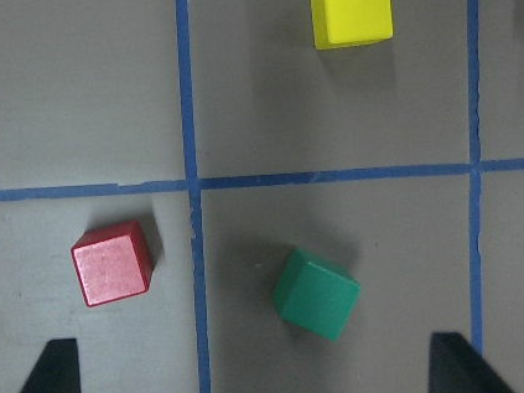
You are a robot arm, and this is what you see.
> Which side of the red block at pixel (112,260) needs a block so the green block at pixel (316,295) can't slide sideways into it, right or left, from the camera's view? Return JSON.
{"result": "right"}
> Suppose the green block at pixel (316,295) and the red block at pixel (112,260) swapped spots. In the image, which side of the red block at pixel (112,260) would the green block at pixel (316,295) then be on: left or right? Return JSON.
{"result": "left"}
